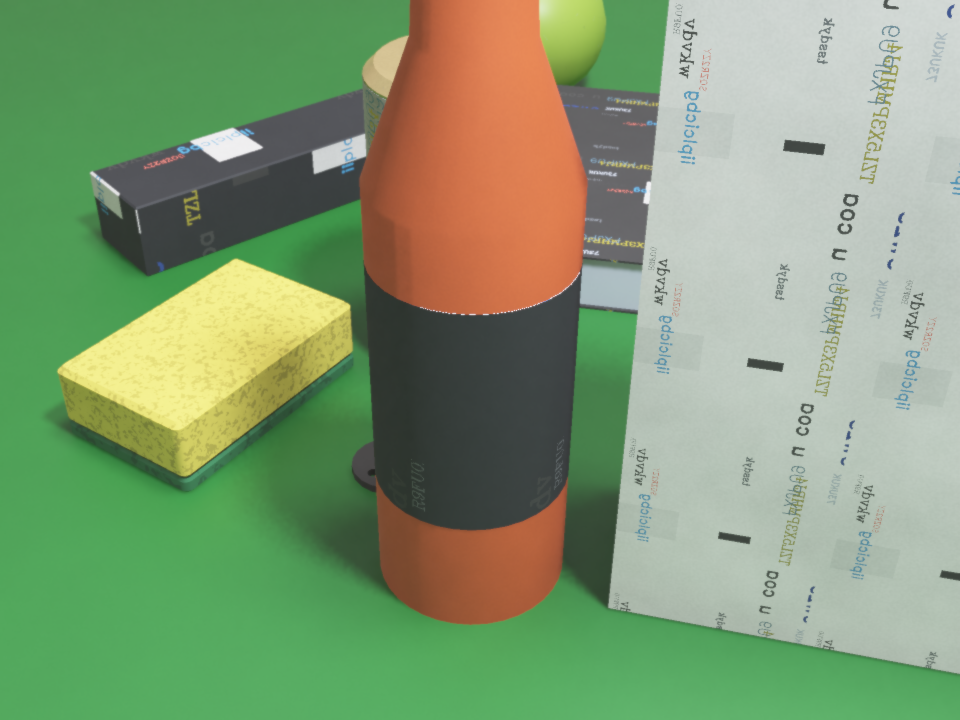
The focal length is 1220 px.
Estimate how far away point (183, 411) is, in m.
0.413
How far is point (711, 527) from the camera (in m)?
0.353
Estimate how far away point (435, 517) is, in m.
0.353
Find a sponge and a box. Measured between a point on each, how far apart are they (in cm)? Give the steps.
Sponge: at (207, 372), depth ≈ 43.1 cm
Box: at (233, 184), depth ≈ 54.6 cm
Difference across the image ≈ 8.4 cm
Depth difference = 54.6 - 43.1 = 11.5 cm
Straight-line distance = sqrt(difference across the image^2 + depth difference^2) = sqrt(8.4^2 + 11.5^2) = 14.2 cm
